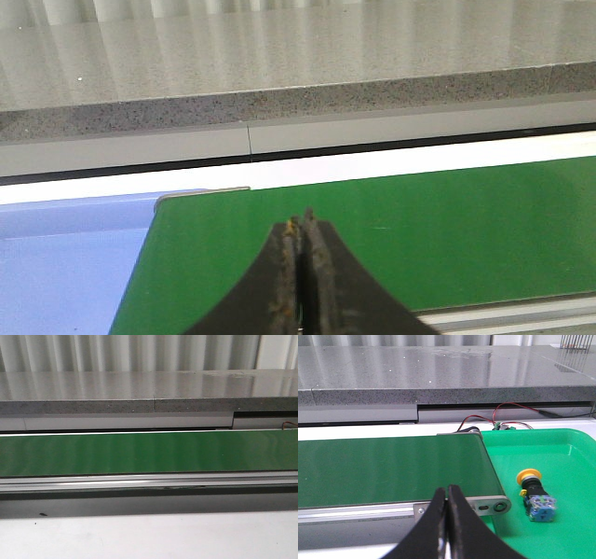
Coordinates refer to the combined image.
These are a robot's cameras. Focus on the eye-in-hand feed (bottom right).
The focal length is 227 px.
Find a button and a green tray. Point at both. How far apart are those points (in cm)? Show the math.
Button: pixel (535, 495), depth: about 31.6 cm
Green tray: pixel (572, 451), depth: about 44.9 cm
Offset in the image plane: about 13.5 cm
Depth offset = 44.9 - 31.6 = 13.3 cm
Distance = sqrt(offset in the image plane^2 + depth offset^2) = sqrt(13.5^2 + 13.3^2) = 19.0 cm
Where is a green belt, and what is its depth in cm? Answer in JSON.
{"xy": [391, 470], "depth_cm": 31.0}
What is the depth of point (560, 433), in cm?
46.2
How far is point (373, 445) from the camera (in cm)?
36.0
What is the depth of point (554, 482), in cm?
37.7
